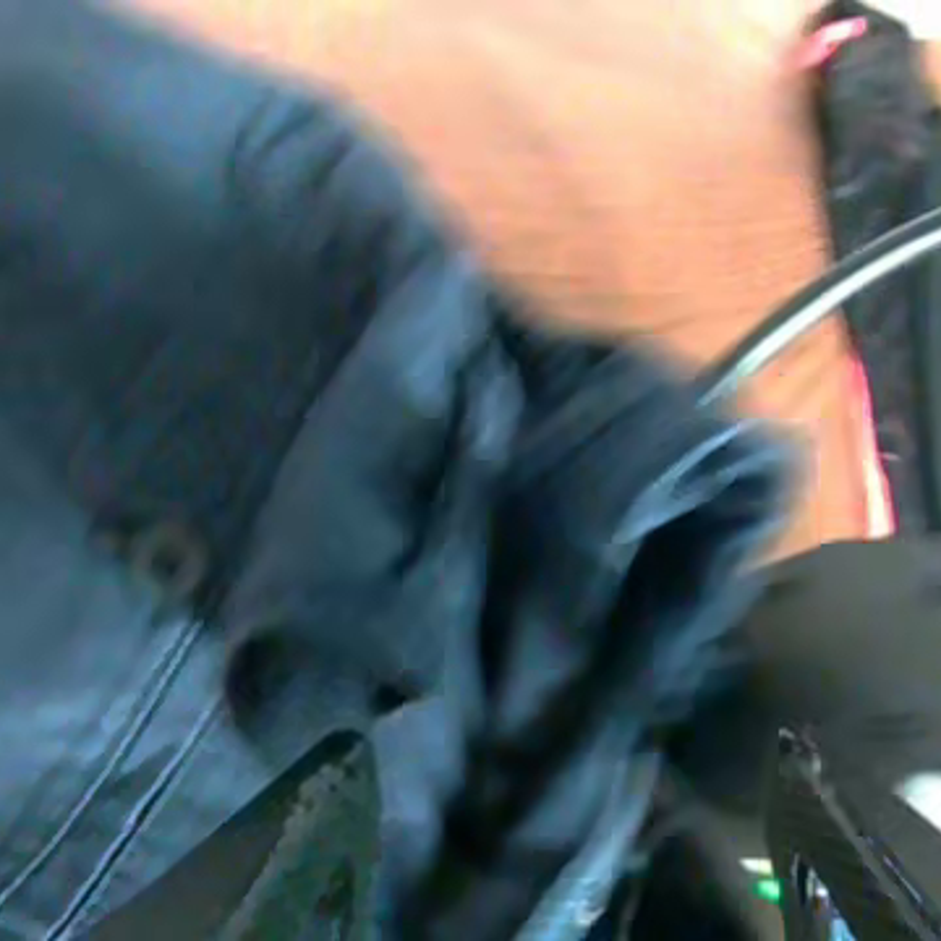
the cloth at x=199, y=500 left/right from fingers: Left: 10.6cm
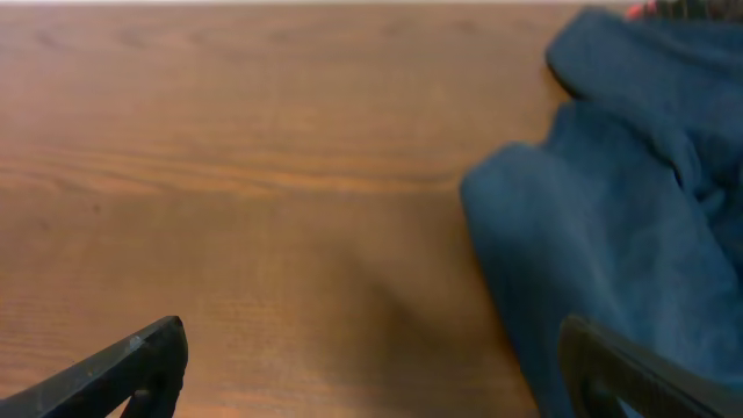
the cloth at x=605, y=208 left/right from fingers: Right: 18.3cm
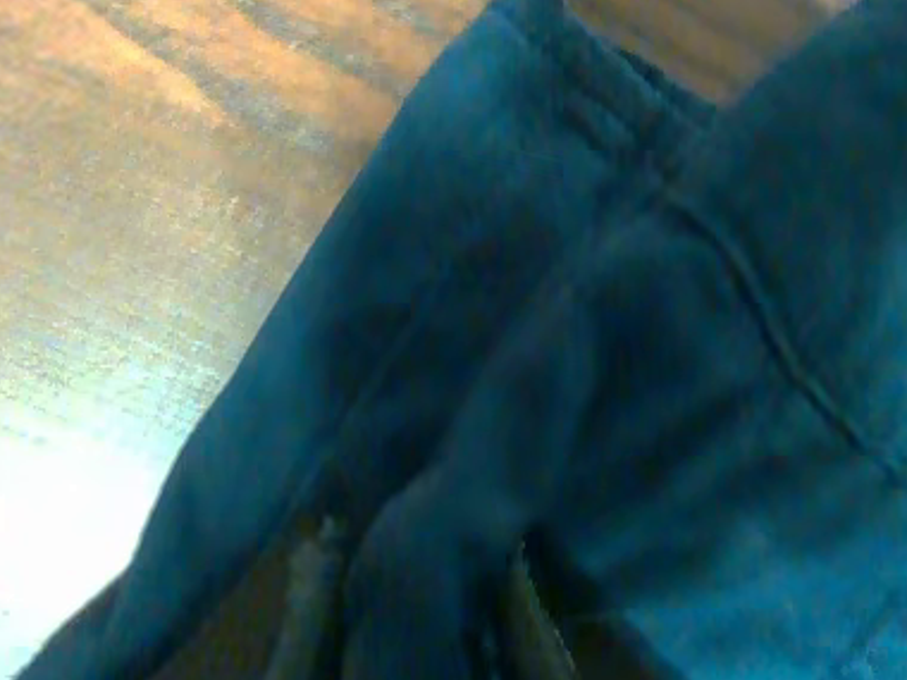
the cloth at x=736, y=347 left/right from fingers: Right: 6.7cm
